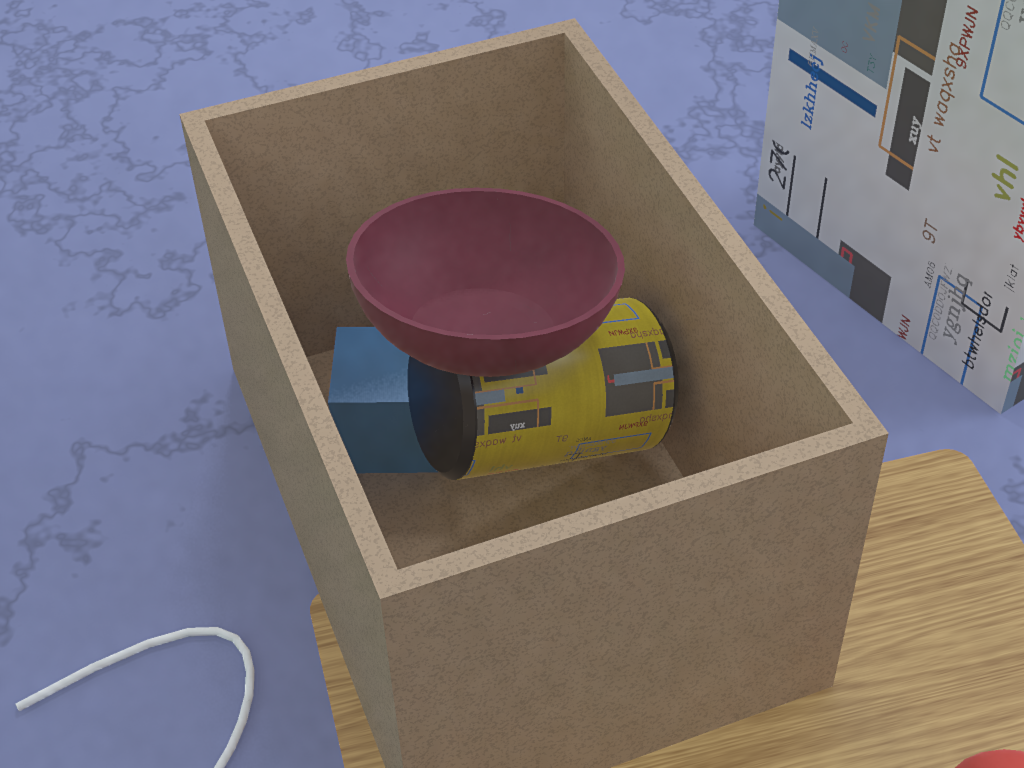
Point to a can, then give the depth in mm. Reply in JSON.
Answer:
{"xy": [552, 403], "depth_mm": 716}

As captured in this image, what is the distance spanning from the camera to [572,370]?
2.363 ft

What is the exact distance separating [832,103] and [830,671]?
301 mm

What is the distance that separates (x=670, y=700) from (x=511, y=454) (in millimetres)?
130

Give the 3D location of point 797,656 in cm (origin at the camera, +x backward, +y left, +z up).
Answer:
(-68.9, -12.3, -11.7)

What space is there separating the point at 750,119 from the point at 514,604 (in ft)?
1.701

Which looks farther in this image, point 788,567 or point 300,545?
point 300,545

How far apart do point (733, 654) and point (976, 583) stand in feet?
0.518

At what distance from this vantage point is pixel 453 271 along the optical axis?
73.4 centimetres

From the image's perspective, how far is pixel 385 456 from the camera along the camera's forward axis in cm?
80.1

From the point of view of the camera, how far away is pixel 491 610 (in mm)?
580

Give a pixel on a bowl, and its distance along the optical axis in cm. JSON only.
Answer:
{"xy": [484, 278], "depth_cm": 73.5}

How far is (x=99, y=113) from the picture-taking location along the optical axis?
1.032 metres

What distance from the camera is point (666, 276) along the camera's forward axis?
2.447 feet

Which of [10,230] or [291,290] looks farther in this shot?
[10,230]

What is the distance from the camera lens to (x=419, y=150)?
2.627 ft

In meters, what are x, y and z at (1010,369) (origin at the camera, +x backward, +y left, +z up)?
(-0.810, -0.253, 0.007)

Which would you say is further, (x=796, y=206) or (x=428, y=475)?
(x=796, y=206)

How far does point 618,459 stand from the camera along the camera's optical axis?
2.667 ft
